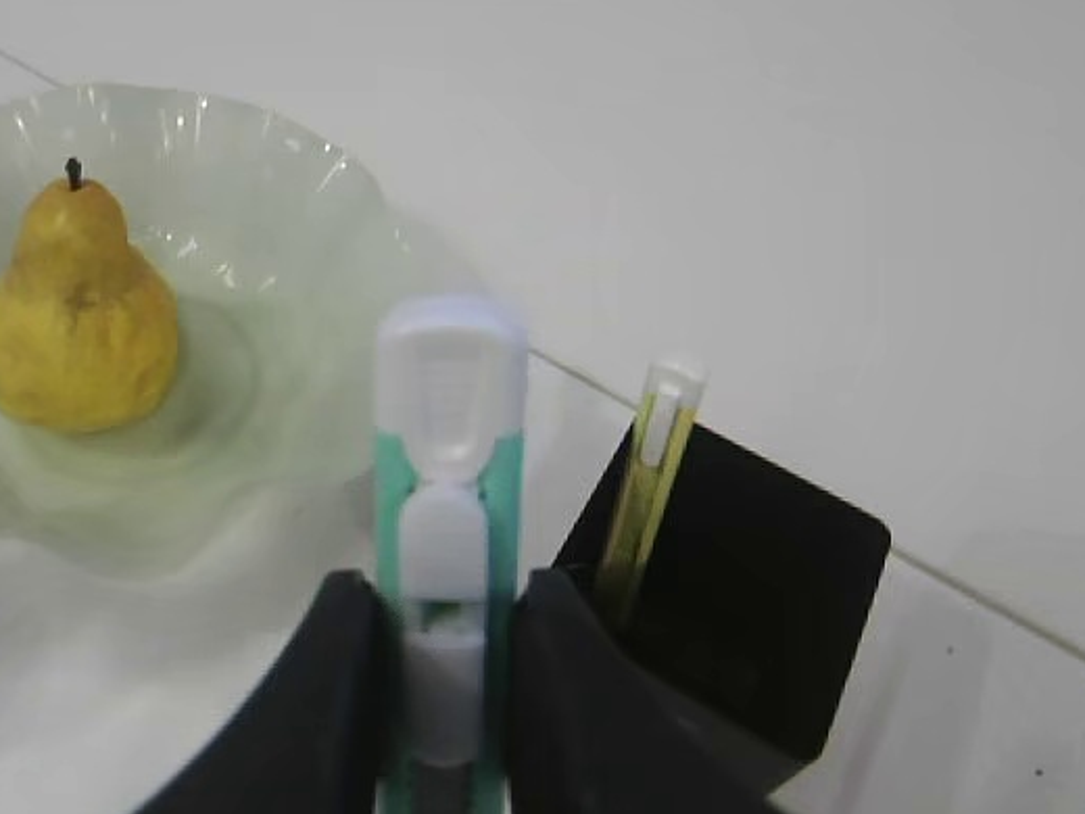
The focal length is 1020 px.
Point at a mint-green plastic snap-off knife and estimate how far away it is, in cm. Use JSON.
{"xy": [451, 362], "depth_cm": 10.6}
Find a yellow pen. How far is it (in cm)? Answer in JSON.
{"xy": [674, 389], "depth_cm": 26.9}
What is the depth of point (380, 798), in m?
0.112
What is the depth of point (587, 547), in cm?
28.9
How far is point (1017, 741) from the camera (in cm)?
34.9
